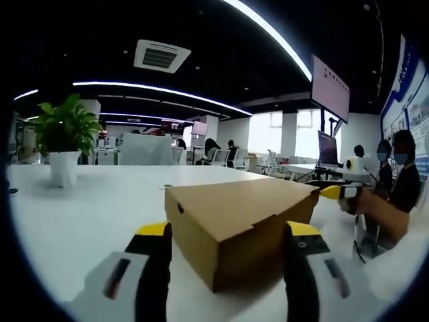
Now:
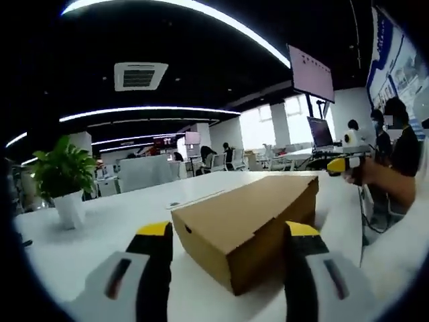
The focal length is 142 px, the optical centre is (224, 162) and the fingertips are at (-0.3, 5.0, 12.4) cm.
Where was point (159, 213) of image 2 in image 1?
[152, 194]
